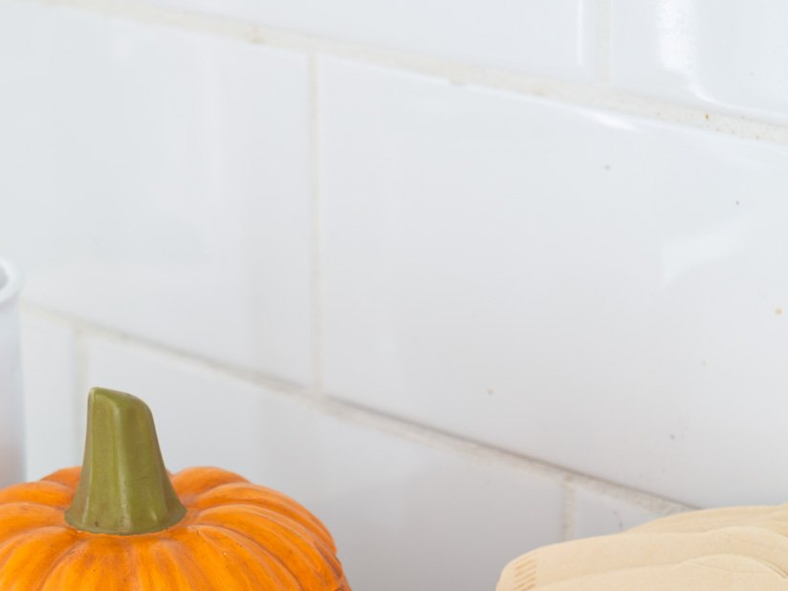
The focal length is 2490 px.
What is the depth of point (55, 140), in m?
0.870
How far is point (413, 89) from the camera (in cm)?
73.9
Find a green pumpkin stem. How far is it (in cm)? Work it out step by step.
Pixel: (123, 471)
Edges: (113, 390), (130, 536)
Size in pixels = sqrt((130 - 113)^2 + (536 - 390)^2) = 147 px
Physical size: about 3.9 cm
Distance = focal length * physical size / size in pixels = 2490 * 3.9 / 147 = 66.1 cm
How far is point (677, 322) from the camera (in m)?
0.697
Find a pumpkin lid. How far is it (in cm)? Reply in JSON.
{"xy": [128, 554], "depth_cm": 65.4}
